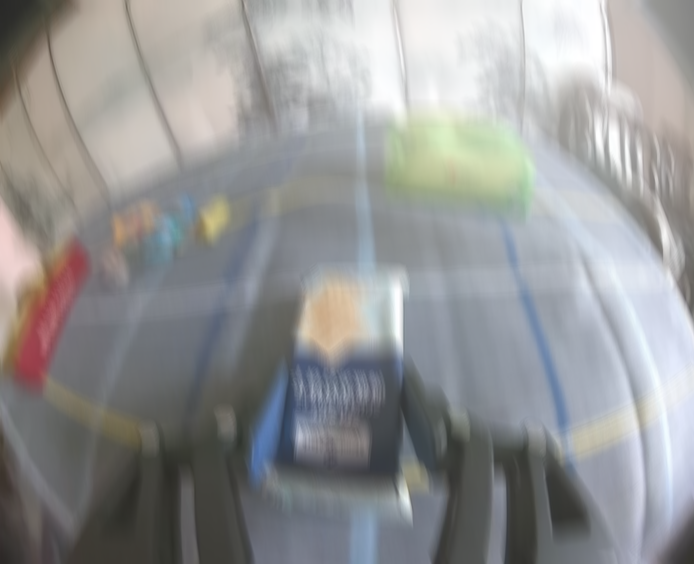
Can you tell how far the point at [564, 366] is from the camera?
~11.2 cm.
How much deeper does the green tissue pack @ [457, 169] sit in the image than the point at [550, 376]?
~8.1 cm.
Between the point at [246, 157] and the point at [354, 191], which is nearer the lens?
The point at [354, 191].
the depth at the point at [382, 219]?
~20.4 cm.
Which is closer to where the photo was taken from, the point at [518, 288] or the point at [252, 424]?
The point at [252, 424].
